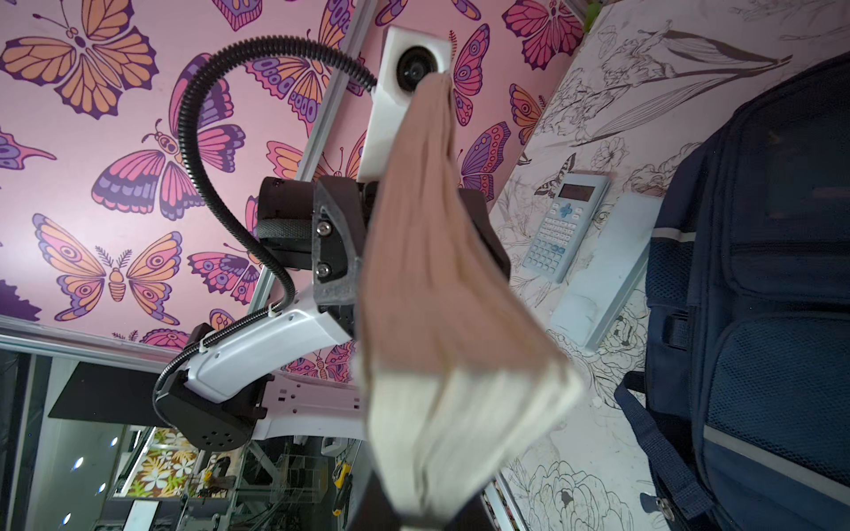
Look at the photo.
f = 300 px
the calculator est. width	3 inches
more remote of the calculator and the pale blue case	The calculator
